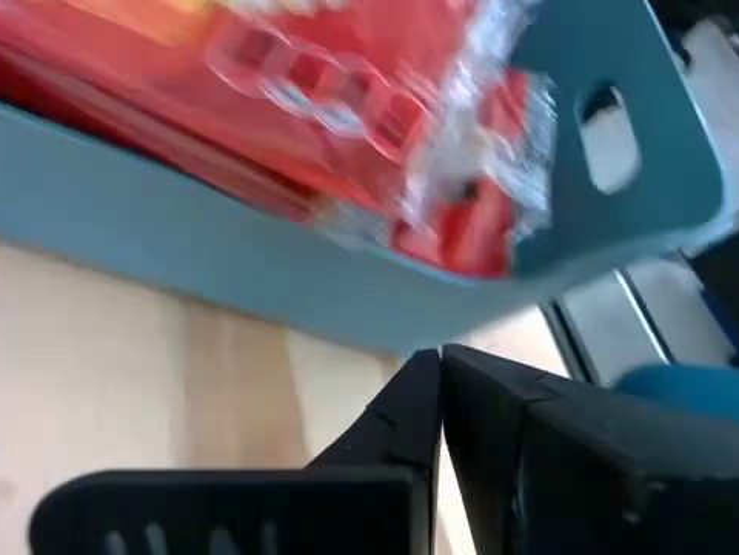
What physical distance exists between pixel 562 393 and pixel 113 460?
4.64 inches

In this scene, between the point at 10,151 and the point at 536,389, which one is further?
the point at 10,151

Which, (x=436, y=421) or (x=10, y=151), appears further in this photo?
(x=10, y=151)

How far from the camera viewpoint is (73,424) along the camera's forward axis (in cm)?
13.2

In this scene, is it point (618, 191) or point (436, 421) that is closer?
point (436, 421)

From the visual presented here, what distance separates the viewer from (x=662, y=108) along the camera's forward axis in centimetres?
17.6

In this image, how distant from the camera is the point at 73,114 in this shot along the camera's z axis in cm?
12.6

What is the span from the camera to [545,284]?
14.8 cm

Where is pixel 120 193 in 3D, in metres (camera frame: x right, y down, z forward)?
(-0.062, -0.021, 0.128)

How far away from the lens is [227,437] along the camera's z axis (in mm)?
147

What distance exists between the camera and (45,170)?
124 mm

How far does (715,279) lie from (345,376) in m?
1.661

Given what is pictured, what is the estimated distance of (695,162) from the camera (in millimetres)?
158

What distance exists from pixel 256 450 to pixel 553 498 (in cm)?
11.7

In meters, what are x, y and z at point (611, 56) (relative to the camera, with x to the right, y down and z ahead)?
(0.103, -0.094, 0.206)

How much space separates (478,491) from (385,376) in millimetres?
109

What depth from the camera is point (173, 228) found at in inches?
5.43
